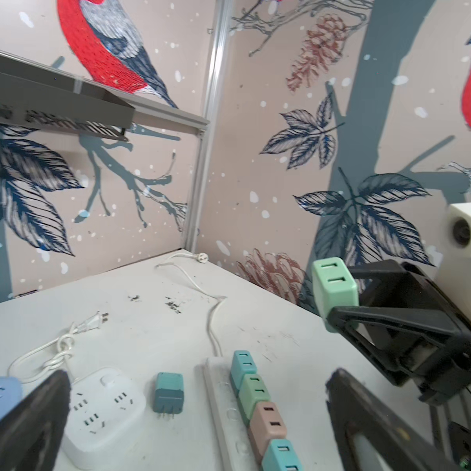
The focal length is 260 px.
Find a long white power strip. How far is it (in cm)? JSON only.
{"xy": [234, 444], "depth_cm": 32.0}
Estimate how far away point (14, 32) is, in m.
0.462
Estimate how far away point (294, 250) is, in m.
0.762
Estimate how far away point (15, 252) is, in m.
0.558
